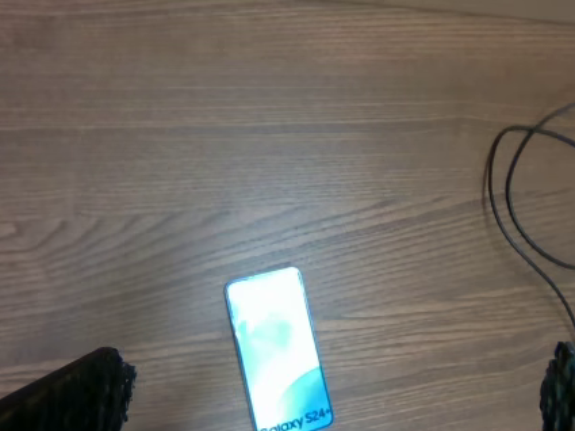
Query: Is the target, the phone at [267, 302], left or right of where the fingers are?
Result: Left.
Query: How far forward along the approach axis does the phone at [267, 302] sit relative to the gripper's fingertips? A rough figure will do.
Result: Approximately 28 cm.
